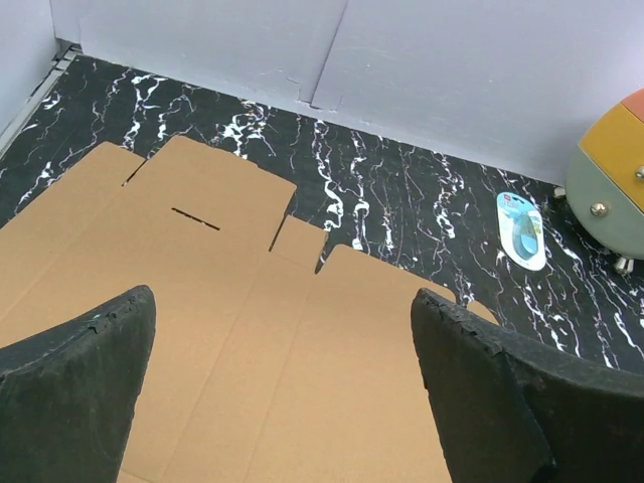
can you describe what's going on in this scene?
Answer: a flattened piece of brown cardboard lies on a black surface with white marble-like veins, with a pale wall behind it. off to the right there's a small white and blue item with rounded corners, and a rounded orange, yellow and grey-green object with metal studs is partly in view at the edge. two dark gripper fingers reach in from the bottom corners.
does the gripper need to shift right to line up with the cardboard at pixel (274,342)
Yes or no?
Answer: no
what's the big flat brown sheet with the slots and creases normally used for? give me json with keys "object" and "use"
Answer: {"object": "flattened cardboard", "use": "folding up into a box for packing or storing things"}
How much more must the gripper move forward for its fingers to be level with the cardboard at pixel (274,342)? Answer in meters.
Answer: 0.12
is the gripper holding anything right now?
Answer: no, its fingers are open with nothing between them in its grip.
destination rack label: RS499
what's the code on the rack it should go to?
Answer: RS499
